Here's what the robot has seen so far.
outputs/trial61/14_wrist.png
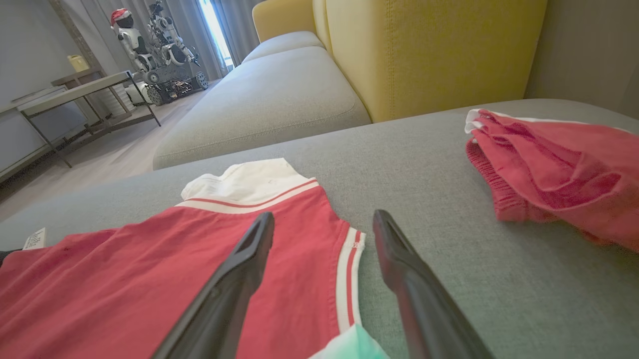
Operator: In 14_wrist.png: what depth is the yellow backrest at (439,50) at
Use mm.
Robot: approximately 434 millimeters
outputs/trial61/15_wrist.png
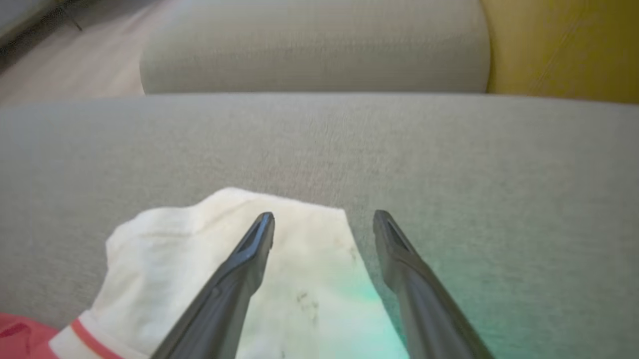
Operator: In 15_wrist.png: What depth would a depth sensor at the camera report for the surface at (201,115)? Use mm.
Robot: approximately 194 millimeters
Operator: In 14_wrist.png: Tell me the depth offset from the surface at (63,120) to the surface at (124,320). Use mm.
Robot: approximately -1856 millimeters
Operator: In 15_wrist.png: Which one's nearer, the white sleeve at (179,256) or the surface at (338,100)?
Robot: the white sleeve at (179,256)
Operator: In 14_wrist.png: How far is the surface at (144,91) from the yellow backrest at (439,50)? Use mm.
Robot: approximately 3554 millimeters
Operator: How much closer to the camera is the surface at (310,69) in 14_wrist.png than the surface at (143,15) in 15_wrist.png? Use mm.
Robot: 506 millimeters
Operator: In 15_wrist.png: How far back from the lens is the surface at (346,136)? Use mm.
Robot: approximately 156 millimeters
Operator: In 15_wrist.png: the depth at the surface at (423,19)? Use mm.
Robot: approximately 290 millimeters
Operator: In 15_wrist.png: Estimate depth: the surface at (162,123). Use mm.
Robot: approximately 196 millimeters
